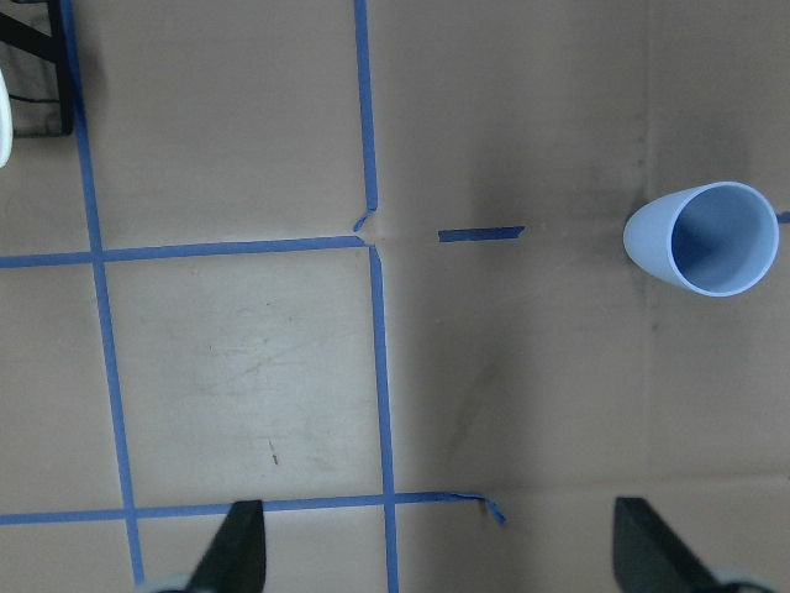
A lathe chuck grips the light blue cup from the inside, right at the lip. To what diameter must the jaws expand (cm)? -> 7.4 centimeters
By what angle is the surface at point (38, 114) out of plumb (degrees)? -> 86°
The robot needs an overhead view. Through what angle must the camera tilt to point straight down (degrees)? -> 9°
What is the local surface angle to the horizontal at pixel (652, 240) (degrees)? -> 83°
